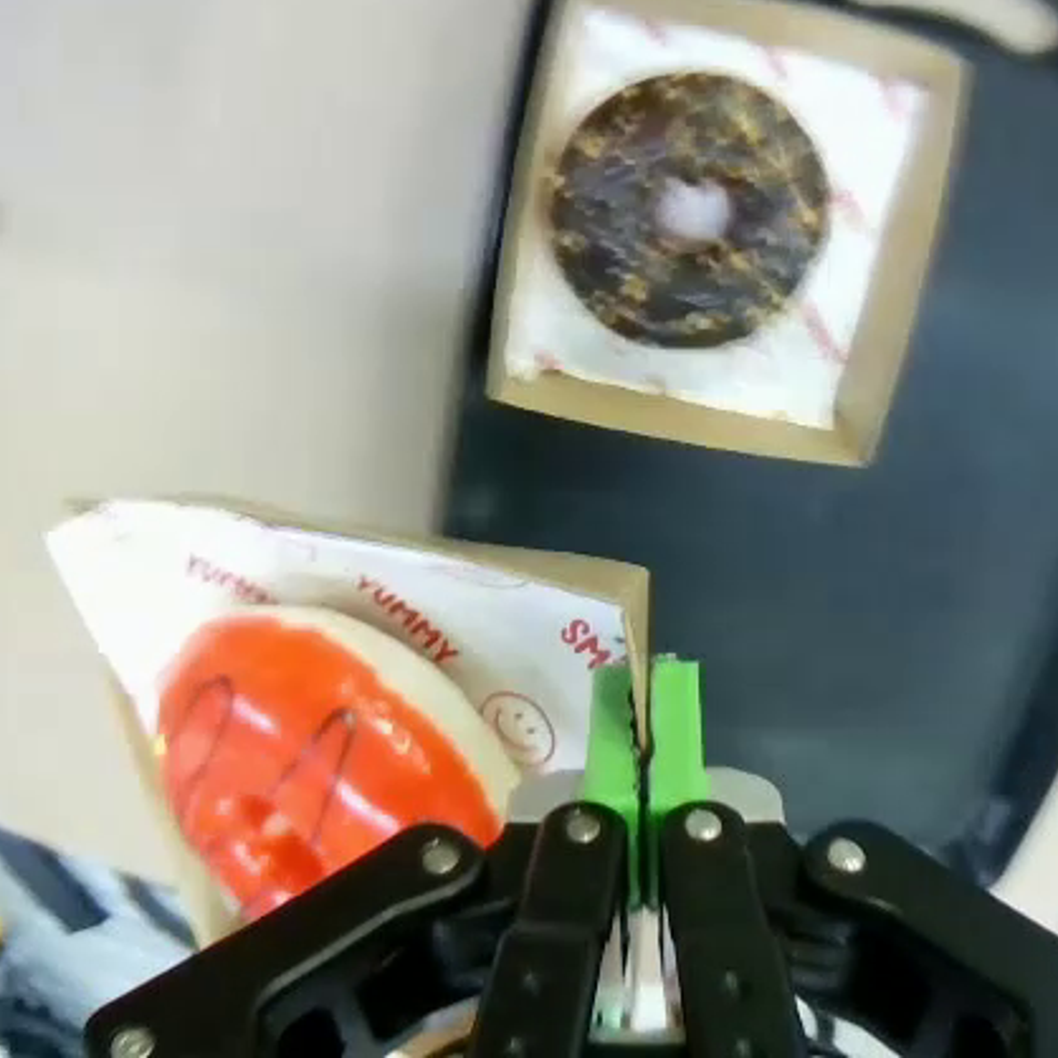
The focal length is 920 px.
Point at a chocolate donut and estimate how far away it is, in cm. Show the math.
Pixel: (689, 206)
Edge pixels: (550, 211), (826, 211)
Apparent size = 826 − 550 = 276 px
Real size ≈ 8.8 cm
Distance from the camera = focal length × real size ÷ apparent size = 920 × 8.8 ÷ 276 = 29.3 cm
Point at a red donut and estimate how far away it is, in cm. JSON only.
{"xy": [312, 742], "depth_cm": 14.1}
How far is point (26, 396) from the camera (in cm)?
34.2
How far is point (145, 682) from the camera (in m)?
0.167
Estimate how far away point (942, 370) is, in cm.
33.5
